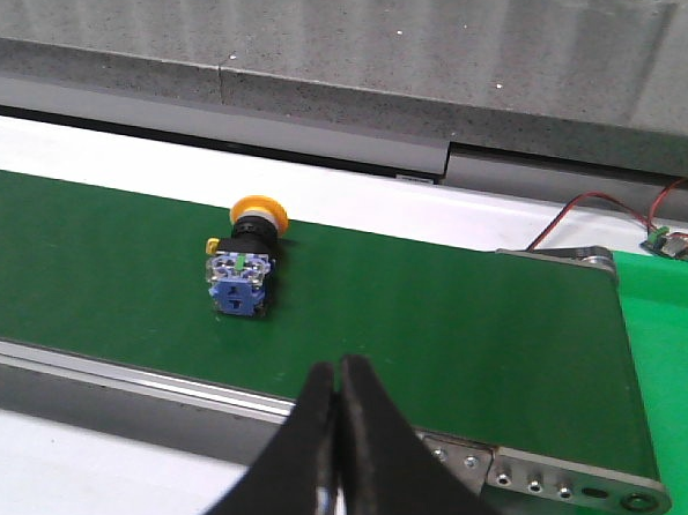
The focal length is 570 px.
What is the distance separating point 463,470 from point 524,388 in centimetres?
5.5

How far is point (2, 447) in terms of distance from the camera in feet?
1.104

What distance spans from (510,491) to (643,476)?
2.51 inches

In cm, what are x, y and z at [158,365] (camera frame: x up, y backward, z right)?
(-5.7, -30.2, -9.8)

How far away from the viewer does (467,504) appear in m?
0.067

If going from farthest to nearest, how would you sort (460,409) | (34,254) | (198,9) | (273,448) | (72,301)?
1. (198,9)
2. (34,254)
3. (72,301)
4. (460,409)
5. (273,448)

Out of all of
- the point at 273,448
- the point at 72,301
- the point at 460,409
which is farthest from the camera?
the point at 72,301

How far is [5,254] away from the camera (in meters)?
0.360

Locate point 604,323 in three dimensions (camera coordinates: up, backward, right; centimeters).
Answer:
(-4.0, -34.6, 15.5)

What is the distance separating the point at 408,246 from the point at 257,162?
258 millimetres

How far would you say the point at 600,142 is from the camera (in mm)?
508

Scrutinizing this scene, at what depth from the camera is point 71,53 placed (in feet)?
1.854

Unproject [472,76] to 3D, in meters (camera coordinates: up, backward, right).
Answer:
(0.178, -0.561, 0.126)

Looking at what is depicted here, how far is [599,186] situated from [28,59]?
58.4 cm

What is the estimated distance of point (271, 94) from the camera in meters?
0.545

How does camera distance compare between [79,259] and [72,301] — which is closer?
[72,301]

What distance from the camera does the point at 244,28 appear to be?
0.629 meters

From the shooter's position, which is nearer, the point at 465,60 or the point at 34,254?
the point at 34,254

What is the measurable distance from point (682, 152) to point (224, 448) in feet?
1.459

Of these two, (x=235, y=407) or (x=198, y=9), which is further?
(x=198, y=9)

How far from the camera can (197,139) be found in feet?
2.013

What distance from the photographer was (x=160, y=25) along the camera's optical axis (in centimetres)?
61.7

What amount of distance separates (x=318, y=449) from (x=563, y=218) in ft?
1.682
